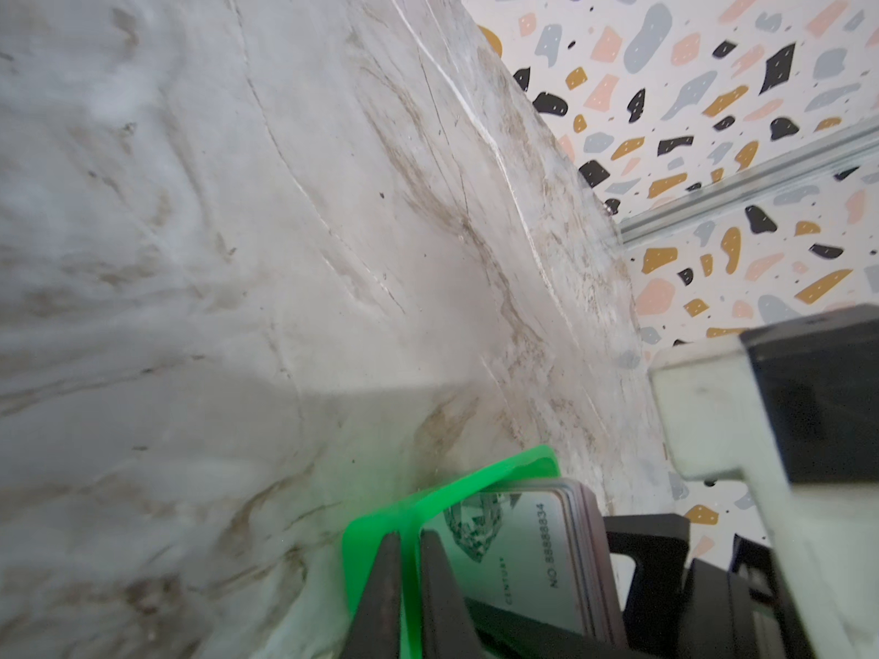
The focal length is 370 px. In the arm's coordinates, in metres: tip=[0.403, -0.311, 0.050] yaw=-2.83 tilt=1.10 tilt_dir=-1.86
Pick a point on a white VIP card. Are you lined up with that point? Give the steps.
White VIP card: at (505, 536)
Where the gripper would land if lowered vertically: (339, 542)
Gap right in the picture ≈ 0.047 m
Gap up in the picture ≈ 0.000 m
Picture right, in the arm's axes = (cos(yaw), sin(yaw)) = (cos(-2.83), sin(-2.83)) = (-0.952, -0.307)
Picture up, in the arm's axes = (-sin(yaw), cos(yaw)) = (0.307, -0.952)
Move = gap right * picture right + gap up * picture up = 0.047 * (-0.952, -0.307) + 0.000 * (0.307, -0.952) = (-0.045, -0.014) m
Goal = tip + move = (0.403, -0.311) + (-0.045, -0.014) = (0.358, -0.325) m
Distance to move = sqrt((-0.045)^2 + (-0.014)^2) = 0.047 m
Lined up (within 0.02 m)? 0.047 >= 0.02, so no
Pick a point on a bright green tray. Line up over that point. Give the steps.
Bright green tray: at (534, 463)
Where the gripper would land if lowered vertically: (339, 542)
Gap right in the picture ≈ 0.077 m
Gap up in the picture ≈ 0.024 m
Picture right, in the arm's axes = (cos(yaw), sin(yaw)) = (cos(-2.83), sin(-2.83)) = (-0.952, -0.307)
Picture up, in the arm's axes = (-sin(yaw), cos(yaw)) = (0.307, -0.952)
Move = gap right * picture right + gap up * picture up = 0.077 * (-0.952, -0.307) + 0.024 * (0.307, -0.952) = (-0.066, -0.046) m
Goal = tip + move = (0.403, -0.311) + (-0.066, -0.046) = (0.337, -0.357) m
Distance to move = sqrt((-0.066)^2 + (-0.046)^2) = 0.080 m
Lined up already (within 0.02 m)? 0.080 >= 0.02, so no
